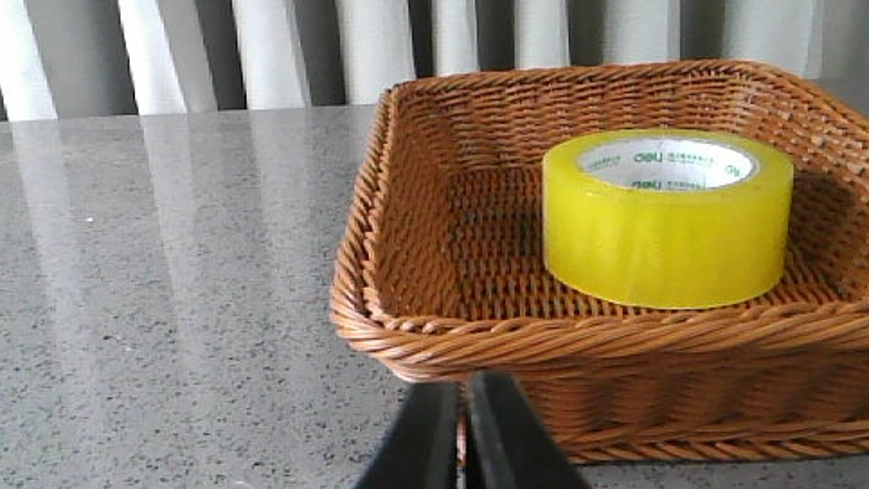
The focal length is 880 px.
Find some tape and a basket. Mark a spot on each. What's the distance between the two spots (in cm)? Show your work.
Tape: pixel (662, 216), depth ≈ 35.9 cm
Basket: pixel (758, 369), depth ≈ 26.4 cm
Offset across the image ≈ 4.6 cm
Depth offset = 35.9 - 26.4 = 9.5 cm
Straight-line distance = √(offset across the image² + depth offset²) = √(4.6² + 9.5²) = 10.6 cm
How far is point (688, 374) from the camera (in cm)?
26.7
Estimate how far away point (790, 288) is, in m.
0.398
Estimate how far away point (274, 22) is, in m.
0.742
